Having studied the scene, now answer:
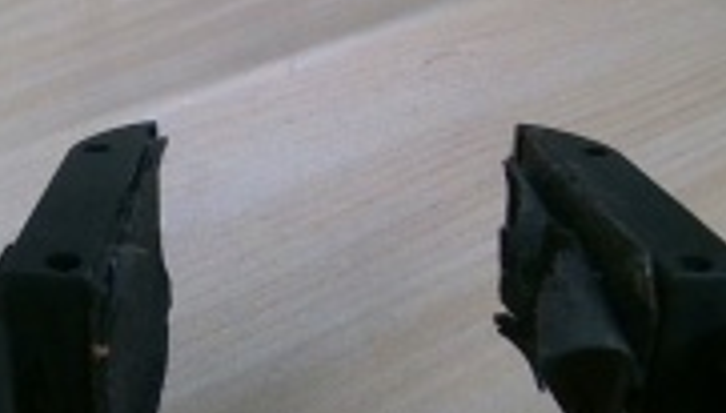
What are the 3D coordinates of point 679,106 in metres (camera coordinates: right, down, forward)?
(0.067, -0.022, 0.195)

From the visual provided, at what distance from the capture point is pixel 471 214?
0.542 feet

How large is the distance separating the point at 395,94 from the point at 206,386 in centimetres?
7.1

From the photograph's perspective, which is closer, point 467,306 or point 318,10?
point 467,306

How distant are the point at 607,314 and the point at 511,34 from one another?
119 millimetres

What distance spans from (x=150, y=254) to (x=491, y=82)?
11.0 cm

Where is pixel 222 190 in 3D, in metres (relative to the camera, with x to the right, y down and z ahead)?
(-0.025, -0.003, 0.153)

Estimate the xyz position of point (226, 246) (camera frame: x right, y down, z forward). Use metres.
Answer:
(-0.024, 0.007, 0.148)

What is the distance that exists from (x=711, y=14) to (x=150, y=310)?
0.563ft

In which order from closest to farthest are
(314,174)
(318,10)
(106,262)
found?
(106,262) < (314,174) < (318,10)

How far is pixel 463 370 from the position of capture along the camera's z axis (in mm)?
149

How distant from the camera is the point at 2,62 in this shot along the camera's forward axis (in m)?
0.154

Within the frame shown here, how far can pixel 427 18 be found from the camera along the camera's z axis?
0.619 ft

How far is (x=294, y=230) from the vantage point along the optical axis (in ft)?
0.503

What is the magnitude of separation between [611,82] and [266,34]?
7.5 centimetres

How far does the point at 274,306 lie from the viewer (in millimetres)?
145

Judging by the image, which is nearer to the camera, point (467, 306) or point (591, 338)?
point (591, 338)

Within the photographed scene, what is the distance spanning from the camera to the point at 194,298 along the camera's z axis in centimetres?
14.2

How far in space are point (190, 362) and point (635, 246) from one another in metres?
0.079

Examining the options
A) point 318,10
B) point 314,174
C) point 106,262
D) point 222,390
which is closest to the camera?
point 106,262

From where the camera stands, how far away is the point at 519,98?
18.4 centimetres

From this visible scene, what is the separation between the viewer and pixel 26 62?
15.5 centimetres

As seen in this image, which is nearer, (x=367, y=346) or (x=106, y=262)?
(x=106, y=262)
